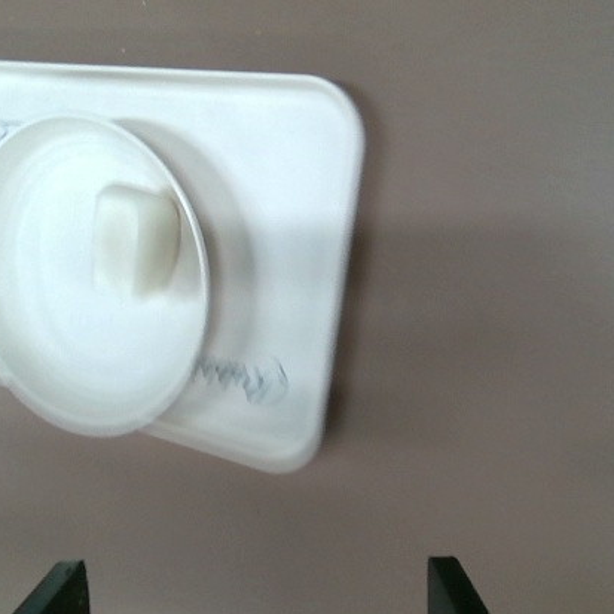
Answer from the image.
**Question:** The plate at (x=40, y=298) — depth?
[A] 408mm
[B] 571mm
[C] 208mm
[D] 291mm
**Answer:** [A] 408mm

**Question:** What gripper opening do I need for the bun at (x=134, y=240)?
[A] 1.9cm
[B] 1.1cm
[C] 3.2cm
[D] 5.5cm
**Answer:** [D] 5.5cm

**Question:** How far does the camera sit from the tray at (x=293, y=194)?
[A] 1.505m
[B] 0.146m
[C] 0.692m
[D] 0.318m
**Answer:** [D] 0.318m

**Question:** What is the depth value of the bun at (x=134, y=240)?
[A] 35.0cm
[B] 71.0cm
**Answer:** [A] 35.0cm

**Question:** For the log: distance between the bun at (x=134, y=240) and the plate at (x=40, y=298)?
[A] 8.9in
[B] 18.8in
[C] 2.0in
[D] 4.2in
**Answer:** [D] 4.2in

